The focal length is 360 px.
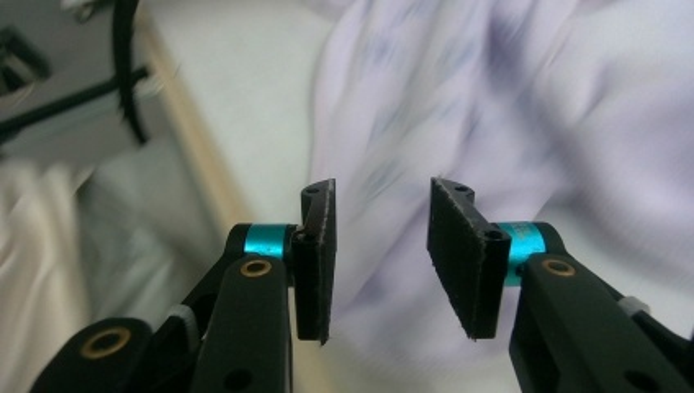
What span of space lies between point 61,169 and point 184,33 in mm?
150

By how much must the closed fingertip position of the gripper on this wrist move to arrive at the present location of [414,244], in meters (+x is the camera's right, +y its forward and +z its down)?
(0.023, 0.055, 0.016)

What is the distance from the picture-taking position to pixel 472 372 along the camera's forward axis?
135mm

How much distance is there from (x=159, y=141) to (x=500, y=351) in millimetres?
378

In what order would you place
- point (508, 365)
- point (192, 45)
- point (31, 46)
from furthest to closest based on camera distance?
point (31, 46)
point (192, 45)
point (508, 365)

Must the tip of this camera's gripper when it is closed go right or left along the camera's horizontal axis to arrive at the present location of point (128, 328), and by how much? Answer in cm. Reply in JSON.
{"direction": "left", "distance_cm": 4.3}

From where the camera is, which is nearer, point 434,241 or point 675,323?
point 434,241

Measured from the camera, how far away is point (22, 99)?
141.4 centimetres

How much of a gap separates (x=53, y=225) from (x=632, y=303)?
12.14 inches

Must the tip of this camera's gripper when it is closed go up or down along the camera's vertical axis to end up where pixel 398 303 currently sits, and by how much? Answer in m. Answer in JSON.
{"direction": "down", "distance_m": 0.040}

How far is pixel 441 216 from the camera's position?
0.097 metres

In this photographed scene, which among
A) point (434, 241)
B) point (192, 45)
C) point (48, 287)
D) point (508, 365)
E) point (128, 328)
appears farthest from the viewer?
point (192, 45)

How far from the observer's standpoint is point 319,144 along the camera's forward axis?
0.209 m

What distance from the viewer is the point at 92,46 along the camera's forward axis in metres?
1.569

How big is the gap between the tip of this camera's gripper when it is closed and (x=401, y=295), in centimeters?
6.0

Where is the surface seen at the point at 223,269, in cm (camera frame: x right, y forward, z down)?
(-2.5, 7.3, 1.5)

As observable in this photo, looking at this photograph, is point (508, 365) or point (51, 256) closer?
point (508, 365)

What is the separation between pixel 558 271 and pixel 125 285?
30.6 cm

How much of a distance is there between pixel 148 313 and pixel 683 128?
35.7 centimetres

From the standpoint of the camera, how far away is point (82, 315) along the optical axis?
21.7 centimetres

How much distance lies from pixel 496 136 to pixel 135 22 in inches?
13.30

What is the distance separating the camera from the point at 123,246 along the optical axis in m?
0.302

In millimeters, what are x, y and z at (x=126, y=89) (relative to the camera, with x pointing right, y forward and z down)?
(-246, 395, -119)

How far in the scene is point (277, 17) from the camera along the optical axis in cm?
30.0

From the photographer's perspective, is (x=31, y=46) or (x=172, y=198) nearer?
(x=172, y=198)

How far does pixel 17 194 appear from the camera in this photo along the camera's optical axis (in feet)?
0.829

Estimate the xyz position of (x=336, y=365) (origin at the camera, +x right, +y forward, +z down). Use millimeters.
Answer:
(-4, 145, 70)
